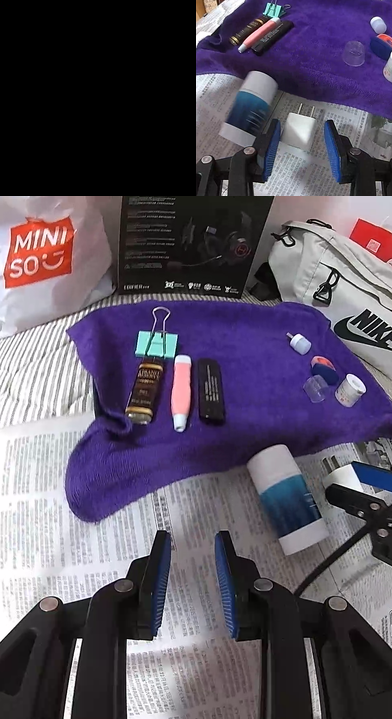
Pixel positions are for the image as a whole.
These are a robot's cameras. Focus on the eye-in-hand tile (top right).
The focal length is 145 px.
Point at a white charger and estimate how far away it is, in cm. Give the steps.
Location: (298, 130)
Edges: (285, 121), (315, 130)
Size in the image = √((315 − 285)² + (130 − 121)²) = 31 px
Actual size ≈ 2.6 cm
Distance = focal length × actual size ÷ size in the image = 145 × 2.6 ÷ 31 = 12.2 cm
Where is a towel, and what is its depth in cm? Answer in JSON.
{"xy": [323, 39], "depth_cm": 20.2}
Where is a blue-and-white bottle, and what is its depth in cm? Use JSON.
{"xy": [251, 107], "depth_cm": 12.2}
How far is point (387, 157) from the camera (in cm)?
11.7
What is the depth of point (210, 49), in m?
0.187
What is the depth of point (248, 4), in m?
0.247
